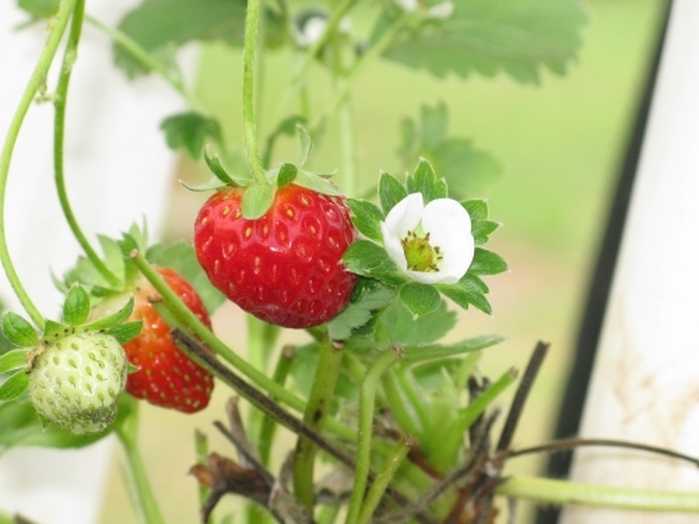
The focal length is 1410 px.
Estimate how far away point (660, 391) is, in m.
0.342
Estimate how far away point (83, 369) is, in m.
0.258
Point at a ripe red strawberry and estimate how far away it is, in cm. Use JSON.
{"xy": [278, 255], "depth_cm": 26.5}
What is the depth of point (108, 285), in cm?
31.8
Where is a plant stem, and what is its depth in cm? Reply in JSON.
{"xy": [316, 419], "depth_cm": 30.0}
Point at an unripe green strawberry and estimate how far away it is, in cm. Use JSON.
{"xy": [78, 380], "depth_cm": 25.8}
